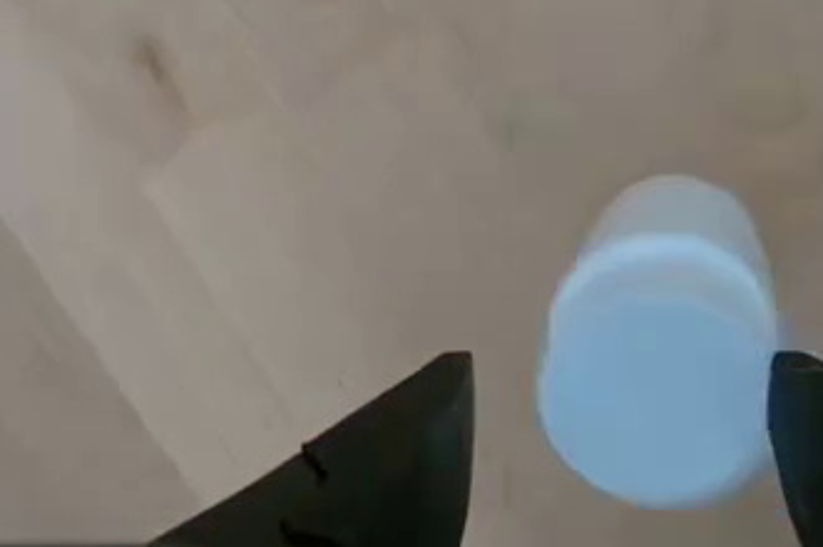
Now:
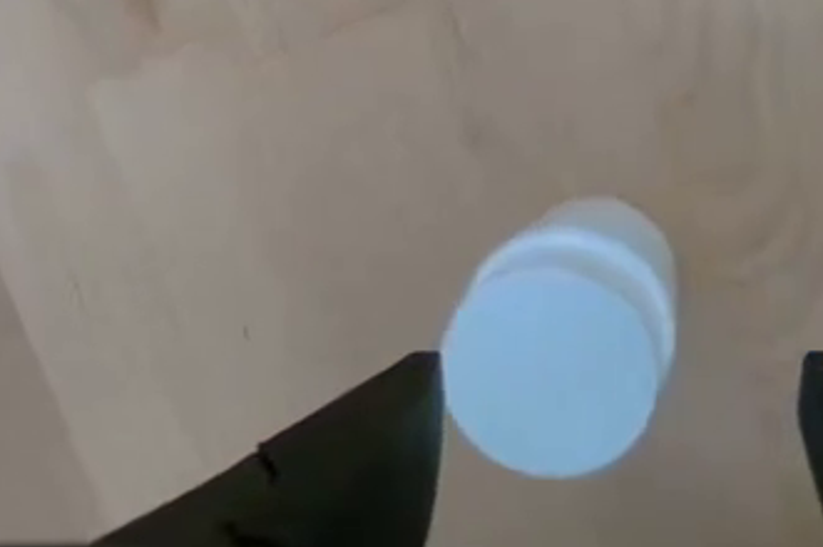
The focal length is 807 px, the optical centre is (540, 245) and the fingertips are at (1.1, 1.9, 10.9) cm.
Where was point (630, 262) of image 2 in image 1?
[706, 252]
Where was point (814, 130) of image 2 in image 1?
out of view
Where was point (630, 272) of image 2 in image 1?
[709, 262]
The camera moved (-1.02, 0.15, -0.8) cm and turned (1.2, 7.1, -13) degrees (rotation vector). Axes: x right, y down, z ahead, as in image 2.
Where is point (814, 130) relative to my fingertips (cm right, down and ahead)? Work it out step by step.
Match in image 1: out of view, so can't triangulate
Estimated depth ≈ 19.1 cm
Right of the camera = (x − centre x) × depth / focal length = (814 − 540) × 19.1 / 807 = 6.5 cm
Down from the camera = (y − centre y) × depth / focal length = (130 − 245) × 19.1 / 807 = -2.7 cm
From the fingertips = (right, down, depth) − fingertips = (6.5, -2.7, 19.1) − (1.1, 1.9, 10.9) = (5.4, -4.6, 8.2) cm
Would closing now pinch that exact spot? no
